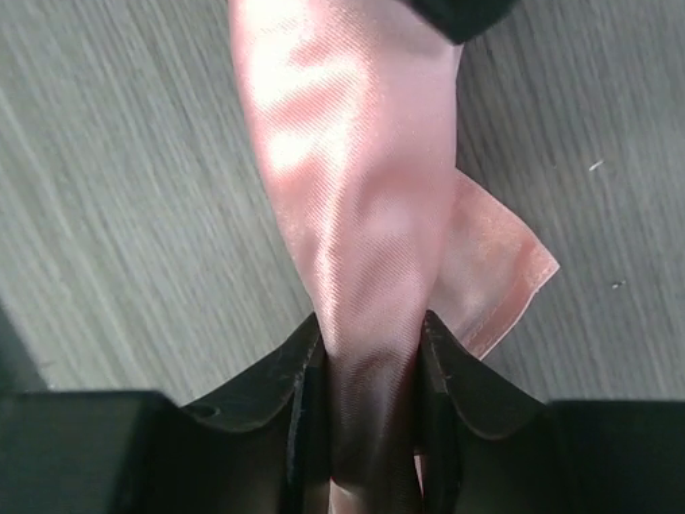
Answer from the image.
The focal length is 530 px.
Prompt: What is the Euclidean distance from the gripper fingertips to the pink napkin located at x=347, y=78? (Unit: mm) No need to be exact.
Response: 71 millimeters

